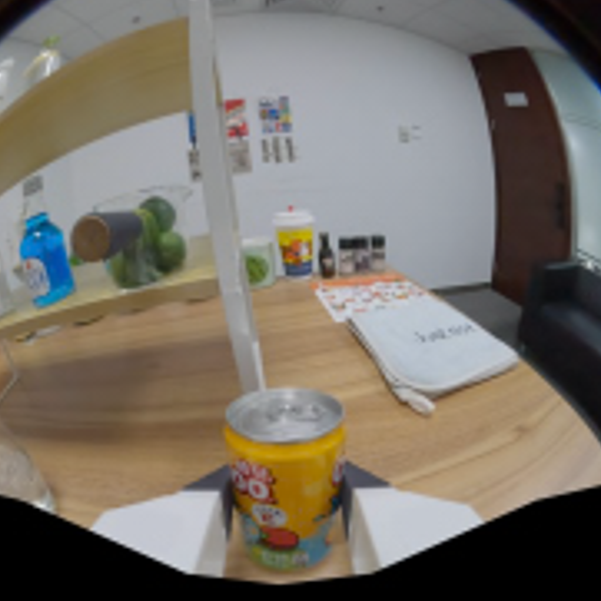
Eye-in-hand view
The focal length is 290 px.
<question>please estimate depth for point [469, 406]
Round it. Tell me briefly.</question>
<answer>Around 24 cm.</answer>
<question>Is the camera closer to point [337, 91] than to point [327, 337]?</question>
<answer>No</answer>
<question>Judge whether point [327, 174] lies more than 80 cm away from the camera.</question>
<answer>Yes</answer>
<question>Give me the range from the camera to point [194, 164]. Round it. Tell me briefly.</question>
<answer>Looks like 168 cm.</answer>
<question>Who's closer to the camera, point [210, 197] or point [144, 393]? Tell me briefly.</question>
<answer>Point [210, 197], by the look of it.</answer>
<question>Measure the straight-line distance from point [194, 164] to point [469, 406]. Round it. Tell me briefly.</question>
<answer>Approximately 196 cm.</answer>
